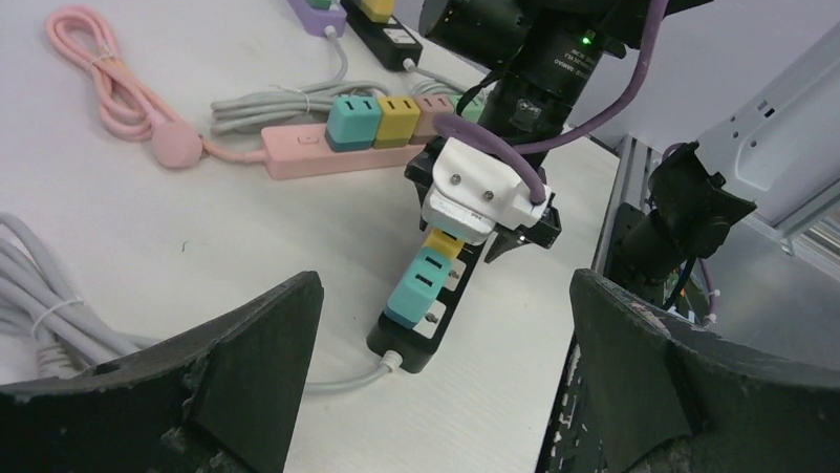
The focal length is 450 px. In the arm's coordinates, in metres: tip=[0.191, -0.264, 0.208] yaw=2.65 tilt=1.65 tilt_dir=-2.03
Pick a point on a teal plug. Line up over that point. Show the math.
Teal plug: pixel (415, 294)
Where the gripper would land: (342, 461)
Offset right in the image ≈ 0.022 m
Offset up in the image ≈ 0.084 m
Image right, in the arm's axes = (cos(yaw), sin(yaw)) = (cos(2.65), sin(2.65)) = (-0.882, 0.472)
Image up, in the arm's axes = (-sin(yaw), cos(yaw)) = (-0.472, -0.882)
Move = offset right × image right + offset up × image up = 0.022 × (-0.882, 0.472) + 0.084 × (-0.472, -0.882) = (-0.059, -0.064) m
Target = tip + move = (0.191, -0.264) + (-0.059, -0.064) = (0.132, -0.328) m
Distance to move = √((-0.059)² + (-0.064)²) = 0.087 m
Already lined up (within 0.02 m)? 0.087 ≥ 0.02, so no
